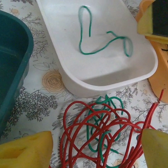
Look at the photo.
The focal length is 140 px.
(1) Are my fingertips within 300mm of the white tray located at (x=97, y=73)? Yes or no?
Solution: Yes.
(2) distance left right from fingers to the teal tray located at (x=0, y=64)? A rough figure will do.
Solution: It's 14cm left.
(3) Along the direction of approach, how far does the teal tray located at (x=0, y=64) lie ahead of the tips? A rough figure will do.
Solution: Around 13cm forward.
